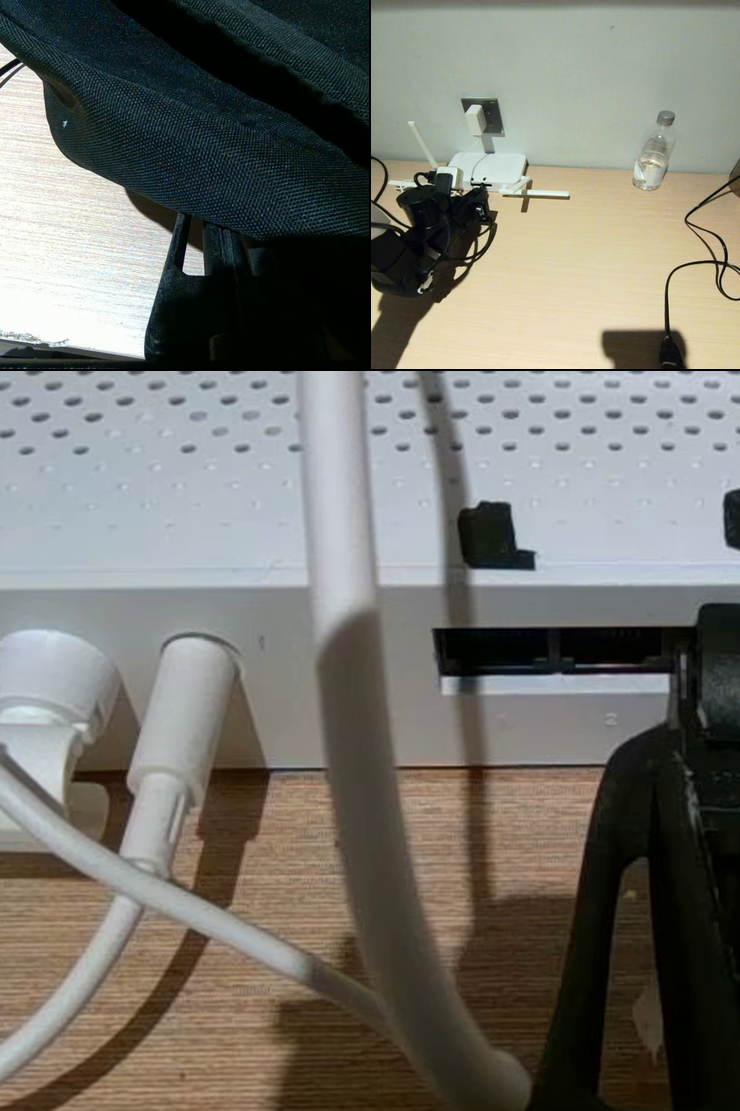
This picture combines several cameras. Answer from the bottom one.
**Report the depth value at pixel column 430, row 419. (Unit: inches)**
5.8 in

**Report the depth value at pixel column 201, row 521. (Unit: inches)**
5.5 in

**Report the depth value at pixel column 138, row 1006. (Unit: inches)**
5.6 in

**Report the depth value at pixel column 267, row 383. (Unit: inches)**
6.1 in

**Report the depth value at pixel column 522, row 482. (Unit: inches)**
5.4 in

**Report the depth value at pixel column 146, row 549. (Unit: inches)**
5.5 in

